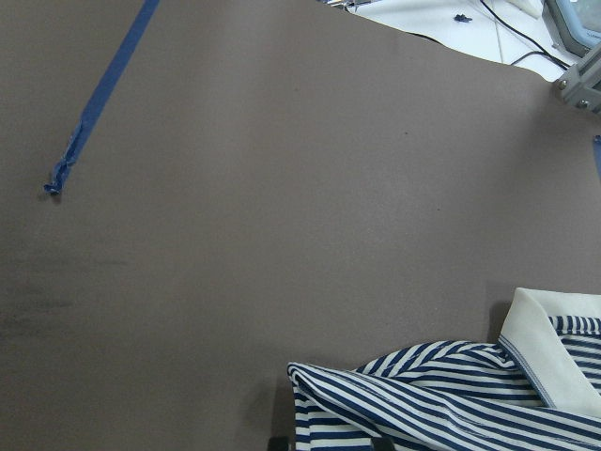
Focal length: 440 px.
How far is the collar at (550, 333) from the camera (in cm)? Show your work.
Physical size ≈ 7.4 cm
Edges: (550, 292), (550, 407)
Apparent size = 407 - 292 = 115 px
Depth = focal length × physical size / apparent size = 440 × 7.4 / 115 = 28.3 cm
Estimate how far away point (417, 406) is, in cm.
21.9
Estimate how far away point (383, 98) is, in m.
0.351
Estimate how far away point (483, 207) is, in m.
0.323
